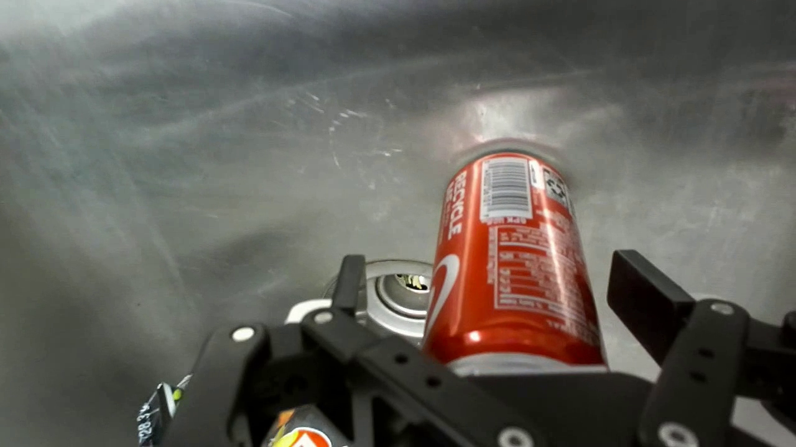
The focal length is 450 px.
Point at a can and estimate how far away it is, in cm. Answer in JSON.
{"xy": [512, 325], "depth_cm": 12.5}
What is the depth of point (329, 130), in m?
0.200
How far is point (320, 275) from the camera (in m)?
0.263
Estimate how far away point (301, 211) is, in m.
0.232
